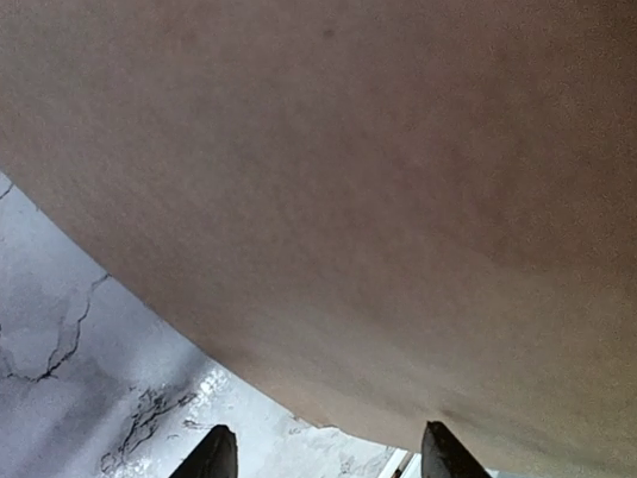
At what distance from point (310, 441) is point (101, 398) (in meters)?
0.092

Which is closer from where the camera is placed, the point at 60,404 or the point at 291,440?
the point at 60,404

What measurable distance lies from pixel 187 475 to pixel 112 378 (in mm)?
69

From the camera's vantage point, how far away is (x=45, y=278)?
0.112 m

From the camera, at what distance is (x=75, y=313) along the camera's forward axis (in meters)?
0.117

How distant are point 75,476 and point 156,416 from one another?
3.9 cm

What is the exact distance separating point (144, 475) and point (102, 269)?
7.7 centimetres

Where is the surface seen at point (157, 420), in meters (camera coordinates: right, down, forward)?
(-0.058, 0.066, 0.128)

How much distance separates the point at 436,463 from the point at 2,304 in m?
0.134

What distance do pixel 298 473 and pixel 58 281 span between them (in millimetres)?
126

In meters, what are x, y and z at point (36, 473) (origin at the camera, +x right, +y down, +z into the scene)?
(-0.096, 0.080, 0.097)

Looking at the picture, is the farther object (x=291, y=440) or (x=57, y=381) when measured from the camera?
(x=291, y=440)

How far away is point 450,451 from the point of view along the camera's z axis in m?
0.075

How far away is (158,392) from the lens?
130 mm

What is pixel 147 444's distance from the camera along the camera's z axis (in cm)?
12.3

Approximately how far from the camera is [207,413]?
0.139 metres

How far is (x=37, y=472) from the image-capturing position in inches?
3.85

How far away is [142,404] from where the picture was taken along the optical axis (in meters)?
0.125

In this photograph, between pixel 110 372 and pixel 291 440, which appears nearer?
pixel 110 372

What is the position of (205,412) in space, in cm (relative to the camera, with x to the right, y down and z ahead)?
(-4.3, 6.6, 13.9)

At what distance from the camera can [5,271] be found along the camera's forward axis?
104 millimetres
